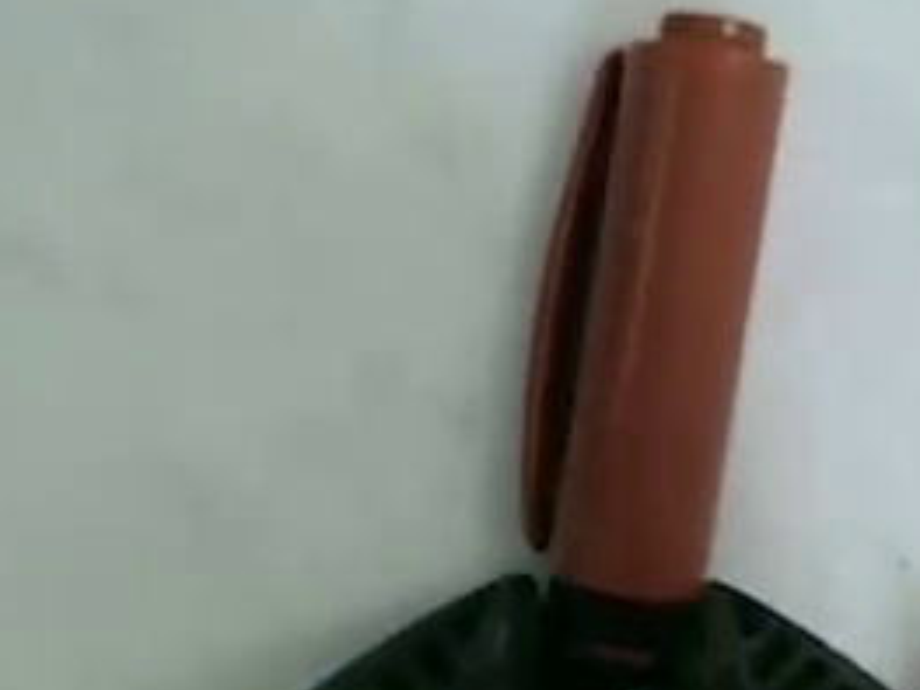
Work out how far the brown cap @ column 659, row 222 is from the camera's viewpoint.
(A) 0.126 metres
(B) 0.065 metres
A
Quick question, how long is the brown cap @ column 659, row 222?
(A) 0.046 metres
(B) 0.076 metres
A
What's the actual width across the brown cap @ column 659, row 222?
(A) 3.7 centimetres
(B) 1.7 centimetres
B
